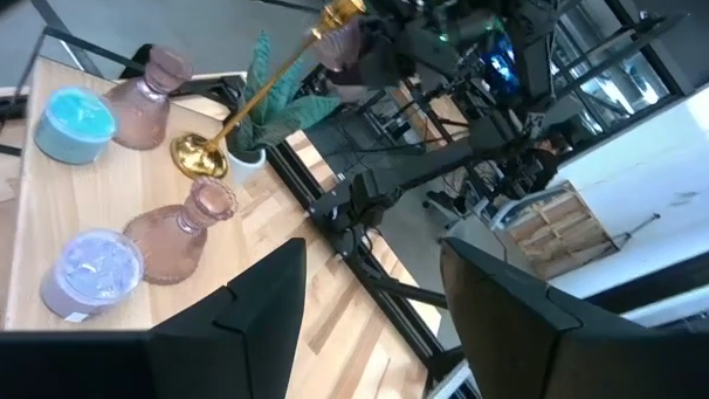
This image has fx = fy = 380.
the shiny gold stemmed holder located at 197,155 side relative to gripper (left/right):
left
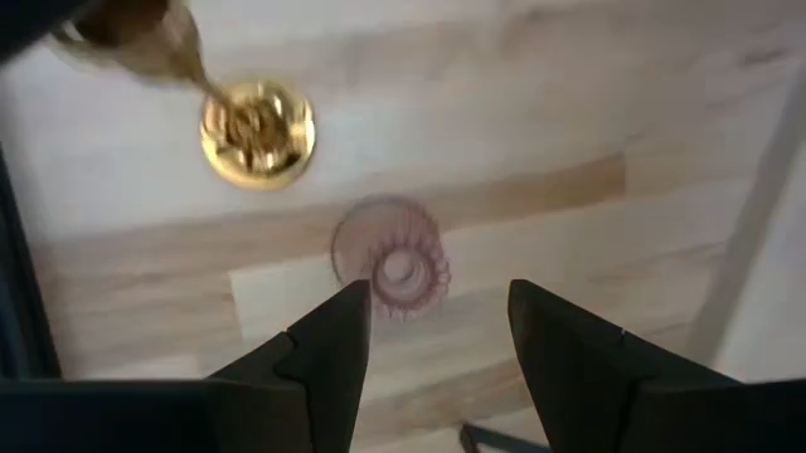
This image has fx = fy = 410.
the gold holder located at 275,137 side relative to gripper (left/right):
left
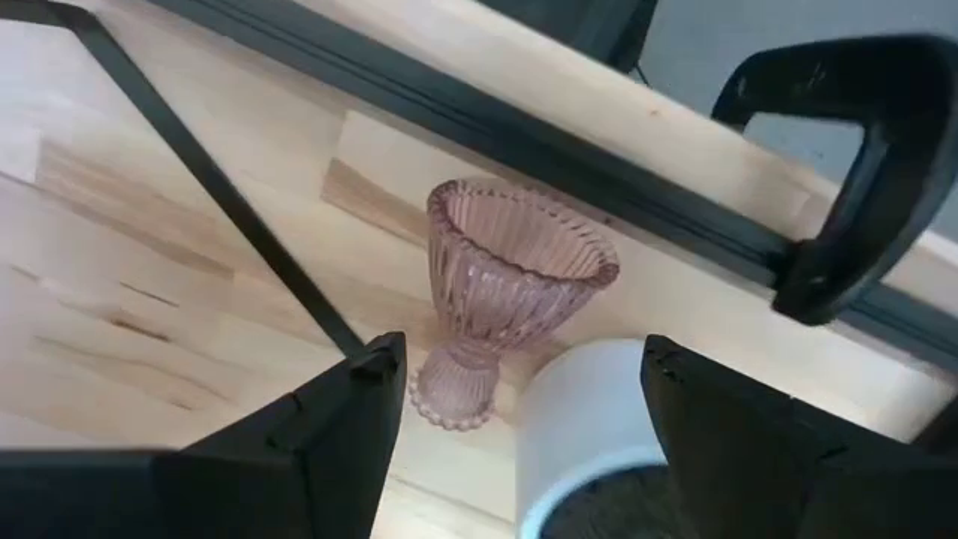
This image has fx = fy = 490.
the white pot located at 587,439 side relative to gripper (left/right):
right
